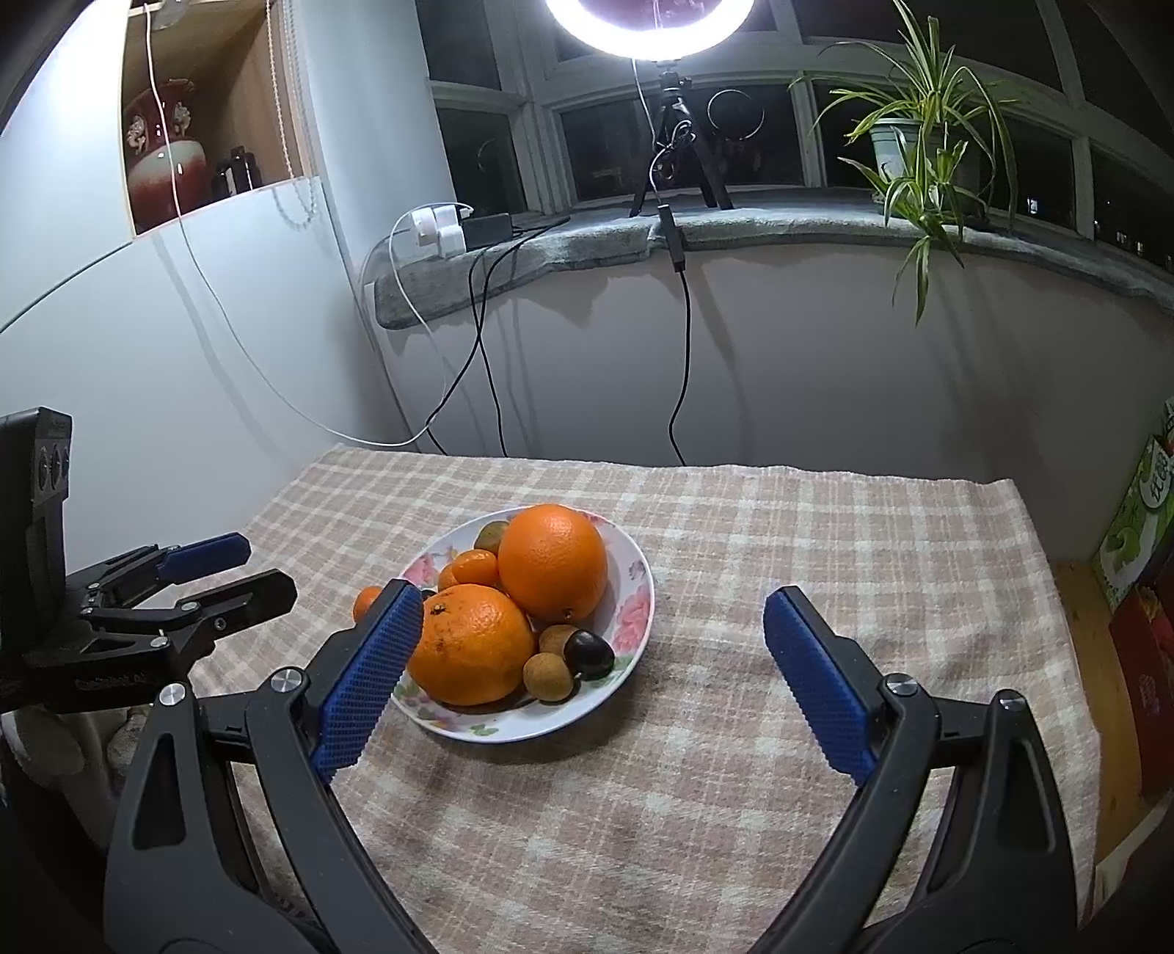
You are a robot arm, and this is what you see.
A straight line from the cloth at pixel (666, 823) to the flowered white plate at pixel (621, 617) would be 12.1 cm long.
To grasp the orange fruit at pixel (552, 561), the gripper must open about 6.1 cm.
The dark round fruit at pixel (588, 654) lies at roughly 21.2 cm from the camera.
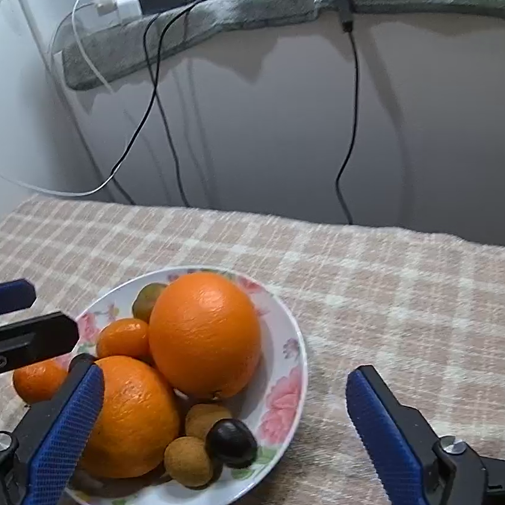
A straight line from the dark round fruit at pixel (231, 442) to the orange fruit at pixel (204, 322) would be 6.2 cm long.
The orange fruit at pixel (204, 322) lies at roughly 18.7 cm from the camera.
